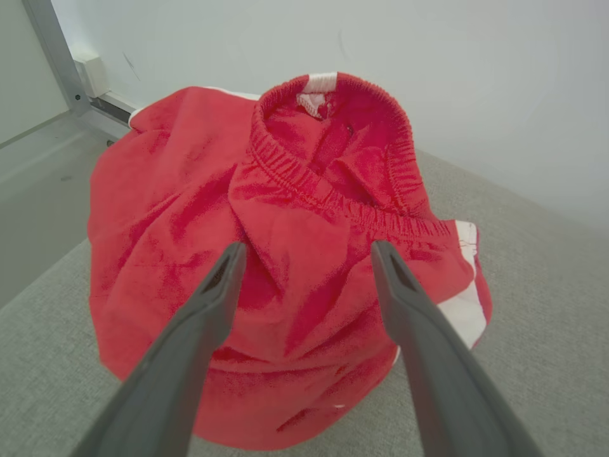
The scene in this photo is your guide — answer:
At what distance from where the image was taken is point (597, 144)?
38.3 cm

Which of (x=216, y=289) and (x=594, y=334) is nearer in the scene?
(x=216, y=289)

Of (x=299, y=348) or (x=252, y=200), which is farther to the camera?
(x=252, y=200)

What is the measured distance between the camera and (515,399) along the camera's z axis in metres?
0.177

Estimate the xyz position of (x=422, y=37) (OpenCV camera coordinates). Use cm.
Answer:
(15.5, -25.0, 40.3)

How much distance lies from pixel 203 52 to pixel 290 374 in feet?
1.967

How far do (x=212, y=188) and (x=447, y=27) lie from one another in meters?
0.395

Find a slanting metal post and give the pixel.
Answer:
(52,54)

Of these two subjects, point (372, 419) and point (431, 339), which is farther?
point (372, 419)

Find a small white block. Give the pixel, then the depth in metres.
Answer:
[92, 74], 0.676 metres

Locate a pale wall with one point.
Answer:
[500, 75]

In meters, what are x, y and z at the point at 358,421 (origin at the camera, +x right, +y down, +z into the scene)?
(0.029, 0.104, 0.158)

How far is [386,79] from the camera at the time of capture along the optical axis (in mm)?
452

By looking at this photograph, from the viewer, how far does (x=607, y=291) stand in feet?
0.851

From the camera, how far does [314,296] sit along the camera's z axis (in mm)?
123

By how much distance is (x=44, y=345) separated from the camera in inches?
6.54

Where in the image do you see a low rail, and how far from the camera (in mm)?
(110,110), 729 mm

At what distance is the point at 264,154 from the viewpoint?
0.159 metres

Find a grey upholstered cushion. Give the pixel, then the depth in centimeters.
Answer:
[583, 329], 22.2 centimeters

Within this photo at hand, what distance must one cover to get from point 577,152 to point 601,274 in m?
0.210

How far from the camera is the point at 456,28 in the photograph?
15.07 inches

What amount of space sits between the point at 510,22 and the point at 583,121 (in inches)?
6.13
